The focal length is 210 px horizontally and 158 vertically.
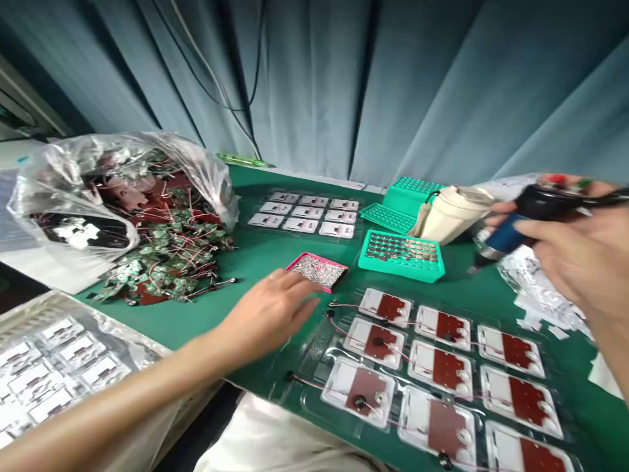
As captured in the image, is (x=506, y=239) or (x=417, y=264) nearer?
(x=506, y=239)

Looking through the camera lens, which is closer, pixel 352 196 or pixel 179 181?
pixel 179 181

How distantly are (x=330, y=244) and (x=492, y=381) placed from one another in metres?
0.322

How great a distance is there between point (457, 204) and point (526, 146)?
0.292 m

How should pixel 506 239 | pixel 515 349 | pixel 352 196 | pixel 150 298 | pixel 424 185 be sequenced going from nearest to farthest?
pixel 506 239 < pixel 515 349 < pixel 150 298 < pixel 424 185 < pixel 352 196

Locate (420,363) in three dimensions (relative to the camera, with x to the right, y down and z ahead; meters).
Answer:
(0.128, 0.204, 0.244)

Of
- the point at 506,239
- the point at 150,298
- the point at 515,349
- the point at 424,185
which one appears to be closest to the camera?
the point at 506,239

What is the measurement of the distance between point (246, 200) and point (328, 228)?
0.247 metres

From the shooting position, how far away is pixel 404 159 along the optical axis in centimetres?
55.4

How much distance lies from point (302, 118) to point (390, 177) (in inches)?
12.67

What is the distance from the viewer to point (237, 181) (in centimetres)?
61.7

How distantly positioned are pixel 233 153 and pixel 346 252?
68.8 centimetres

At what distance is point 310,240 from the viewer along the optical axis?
16.65 inches

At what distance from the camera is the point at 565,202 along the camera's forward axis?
0.161 meters

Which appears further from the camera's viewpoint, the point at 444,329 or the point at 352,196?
the point at 352,196

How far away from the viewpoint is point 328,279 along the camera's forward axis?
1.130 feet

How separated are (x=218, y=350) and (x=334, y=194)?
501 millimetres

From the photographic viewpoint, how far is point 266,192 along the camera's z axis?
1.870 feet

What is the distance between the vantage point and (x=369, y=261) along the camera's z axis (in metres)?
0.343

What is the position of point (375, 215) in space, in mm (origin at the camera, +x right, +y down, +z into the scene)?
(147, -64, 491)

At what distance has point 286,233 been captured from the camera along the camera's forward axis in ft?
1.421

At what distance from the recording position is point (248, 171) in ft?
2.198

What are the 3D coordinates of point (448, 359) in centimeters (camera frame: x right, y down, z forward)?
(16.5, 20.2, 24.7)
